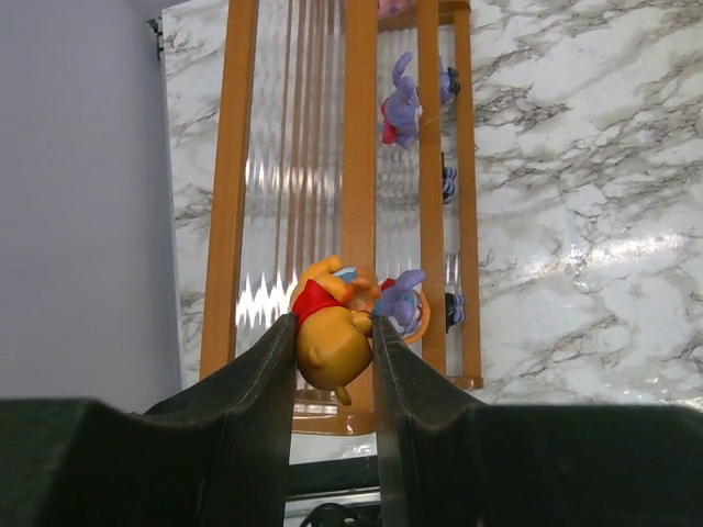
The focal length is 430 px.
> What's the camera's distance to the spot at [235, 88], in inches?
11.2 in
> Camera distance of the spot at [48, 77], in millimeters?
485 mm
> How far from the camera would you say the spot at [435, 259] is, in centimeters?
37.4 cm
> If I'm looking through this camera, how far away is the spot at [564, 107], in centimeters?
53.6 cm
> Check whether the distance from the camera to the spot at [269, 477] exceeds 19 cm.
no
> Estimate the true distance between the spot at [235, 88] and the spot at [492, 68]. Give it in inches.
16.0 in
